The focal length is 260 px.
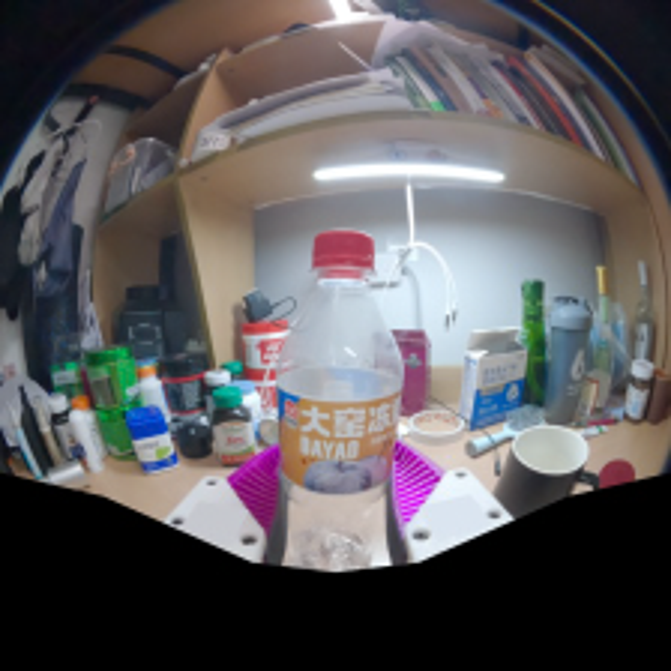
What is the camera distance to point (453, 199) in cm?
56.5

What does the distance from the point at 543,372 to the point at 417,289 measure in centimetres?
36.4

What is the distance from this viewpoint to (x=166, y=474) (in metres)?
0.264

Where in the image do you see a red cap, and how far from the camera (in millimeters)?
(345,256), 98 millimeters

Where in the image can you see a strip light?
(405, 175)

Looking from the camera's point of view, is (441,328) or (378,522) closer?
(378,522)

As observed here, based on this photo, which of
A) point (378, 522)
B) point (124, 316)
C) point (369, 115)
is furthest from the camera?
point (124, 316)

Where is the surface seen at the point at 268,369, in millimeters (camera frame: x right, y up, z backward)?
(-128, -66, -471)

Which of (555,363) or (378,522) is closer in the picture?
(378,522)

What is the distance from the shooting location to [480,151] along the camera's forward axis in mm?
285

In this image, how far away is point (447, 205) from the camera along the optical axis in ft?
1.876

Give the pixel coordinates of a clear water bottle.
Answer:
[342,390]

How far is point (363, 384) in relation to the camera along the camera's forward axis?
0.091 m

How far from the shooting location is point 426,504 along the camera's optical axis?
71 millimetres

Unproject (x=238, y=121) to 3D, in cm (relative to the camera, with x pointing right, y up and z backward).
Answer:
(-11.9, 25.6, -21.5)

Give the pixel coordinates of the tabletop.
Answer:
(600, 456)

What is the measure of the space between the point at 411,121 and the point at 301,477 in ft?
1.246

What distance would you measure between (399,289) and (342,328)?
22.49 inches

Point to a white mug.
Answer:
(552,462)

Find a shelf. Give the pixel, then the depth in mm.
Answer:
(360,121), 249 mm

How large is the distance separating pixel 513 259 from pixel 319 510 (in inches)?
27.93

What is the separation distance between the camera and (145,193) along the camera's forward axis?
1.142ft

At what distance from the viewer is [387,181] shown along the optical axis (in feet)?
1.472
